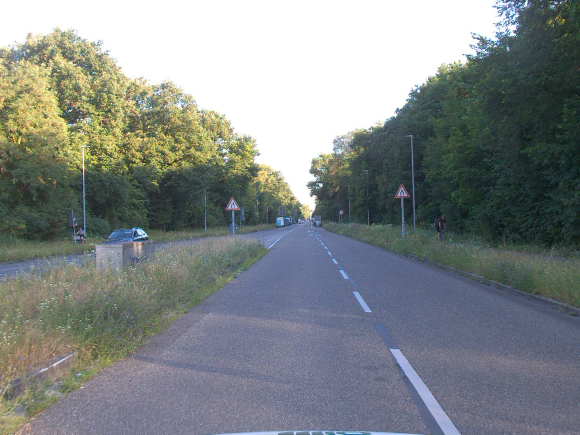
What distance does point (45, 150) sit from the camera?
45.9 meters

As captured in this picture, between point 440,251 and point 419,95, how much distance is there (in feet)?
122

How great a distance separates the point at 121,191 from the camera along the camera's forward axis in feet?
196

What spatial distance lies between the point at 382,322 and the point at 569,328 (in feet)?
8.91

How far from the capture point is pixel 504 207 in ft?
89.5

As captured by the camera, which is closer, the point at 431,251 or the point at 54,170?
the point at 431,251

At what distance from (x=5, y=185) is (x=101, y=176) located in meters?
13.7

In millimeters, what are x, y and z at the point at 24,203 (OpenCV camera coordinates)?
(-23832, -1221, 52792)

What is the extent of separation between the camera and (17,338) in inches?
209

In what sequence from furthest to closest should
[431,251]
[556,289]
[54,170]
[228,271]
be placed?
[54,170] > [431,251] > [228,271] > [556,289]

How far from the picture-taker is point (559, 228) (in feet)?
80.1

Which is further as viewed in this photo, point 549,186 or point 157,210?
point 157,210

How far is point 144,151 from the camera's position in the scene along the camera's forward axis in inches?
2755

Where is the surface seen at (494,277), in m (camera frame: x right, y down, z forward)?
(5.25, 1.47, 14.98)

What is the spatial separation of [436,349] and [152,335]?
3.67 m

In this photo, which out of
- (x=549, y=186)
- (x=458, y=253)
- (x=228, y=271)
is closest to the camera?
(x=228, y=271)

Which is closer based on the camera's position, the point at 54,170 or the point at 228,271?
the point at 228,271

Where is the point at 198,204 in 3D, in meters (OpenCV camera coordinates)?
(-11.81, -1.54, 75.23)

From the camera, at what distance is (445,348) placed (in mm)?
7171

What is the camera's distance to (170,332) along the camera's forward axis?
815cm

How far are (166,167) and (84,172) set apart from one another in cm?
2208

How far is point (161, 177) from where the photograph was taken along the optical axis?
220 feet

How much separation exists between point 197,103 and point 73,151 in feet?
68.6
